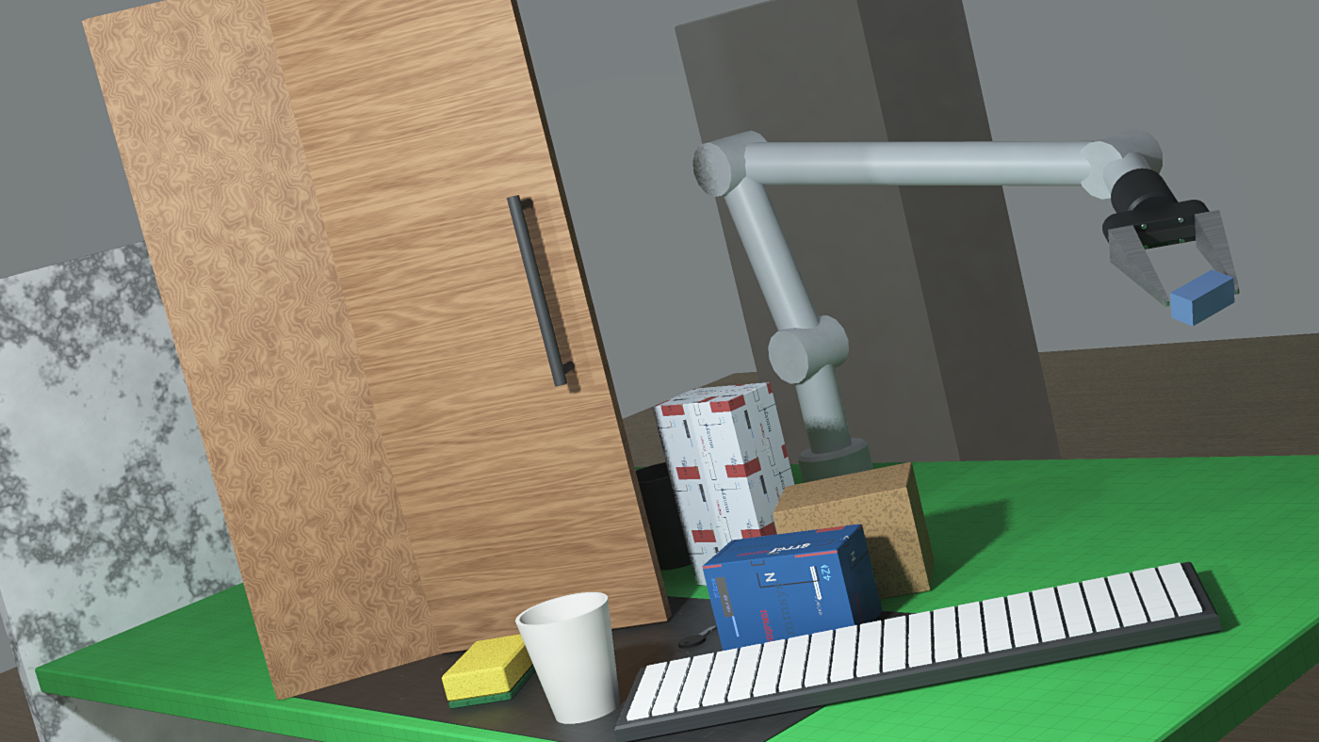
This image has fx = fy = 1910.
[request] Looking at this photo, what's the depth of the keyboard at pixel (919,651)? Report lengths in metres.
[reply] Around 1.38 m.
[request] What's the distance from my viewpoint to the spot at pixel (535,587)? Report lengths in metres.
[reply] Around 1.69 m.
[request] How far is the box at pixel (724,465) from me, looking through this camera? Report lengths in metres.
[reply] Around 1.70 m.
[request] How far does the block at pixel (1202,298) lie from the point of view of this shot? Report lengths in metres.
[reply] Around 1.62 m.
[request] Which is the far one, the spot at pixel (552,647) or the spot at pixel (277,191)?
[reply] The spot at pixel (277,191).
